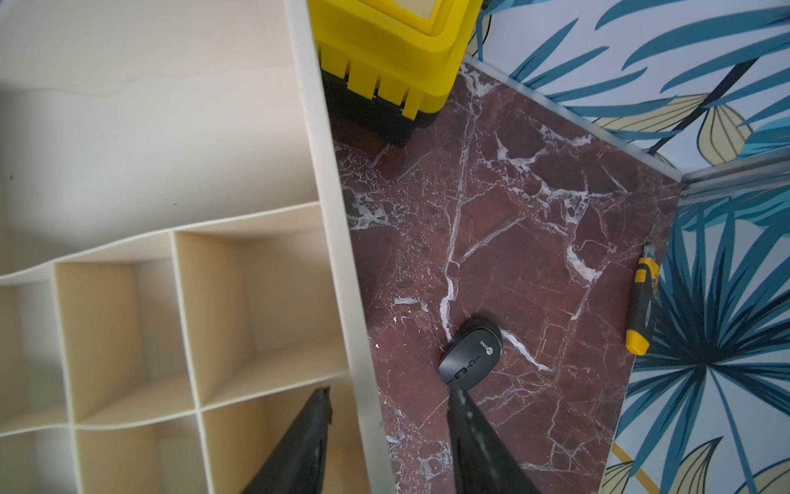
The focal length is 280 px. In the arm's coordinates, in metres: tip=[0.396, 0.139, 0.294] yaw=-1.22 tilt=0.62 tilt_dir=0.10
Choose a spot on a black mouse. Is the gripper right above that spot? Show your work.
Black mouse: pixel (470, 359)
Spot straight below the gripper: (354, 313)
Offset right in the picture ≈ 0.152 m
Offset up in the picture ≈ -0.054 m
Picture right, in the arm's axes = (cos(yaw), sin(yaw)) = (cos(-1.22), sin(-1.22)) = (0.344, -0.939)
Picture up, in the arm's axes = (-sin(yaw), cos(yaw)) = (0.939, 0.344)
Move = offset right × picture right + offset up × picture up = 0.152 × (0.344, -0.939) + (-0.054) × (0.939, 0.344) = (0.002, -0.161) m
Goal = tip + move = (0.396, 0.139) + (0.002, -0.161) = (0.398, -0.022) m
Length of the move = √(0.002² + (-0.161)²) = 0.161 m
Lined up (within 0.02 m)? 0.161 ≥ 0.02, so no
